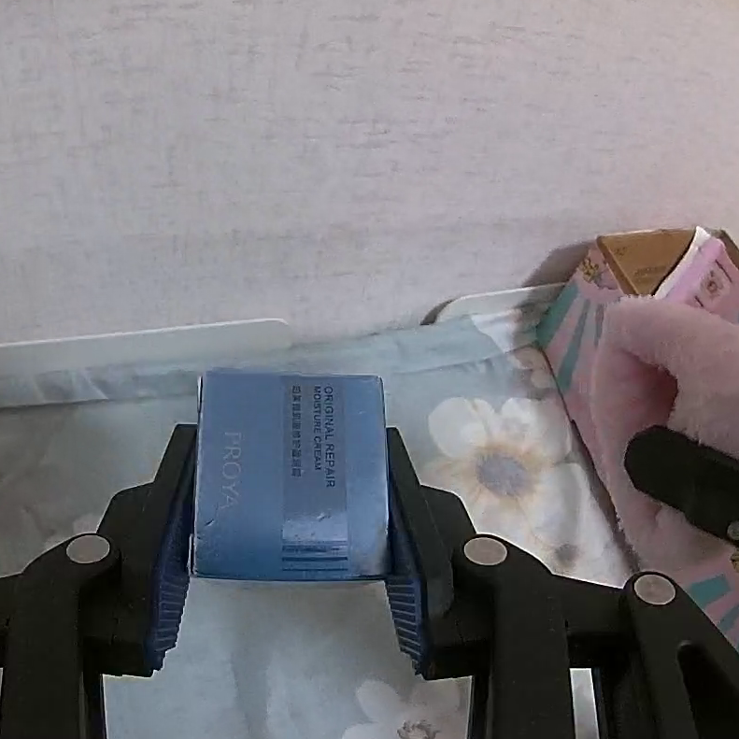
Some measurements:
Width-wise, the blue PROYA cream box comes in at thirty-five millimetres.
The distance from the camera to the blue PROYA cream box is one hundred one millimetres.
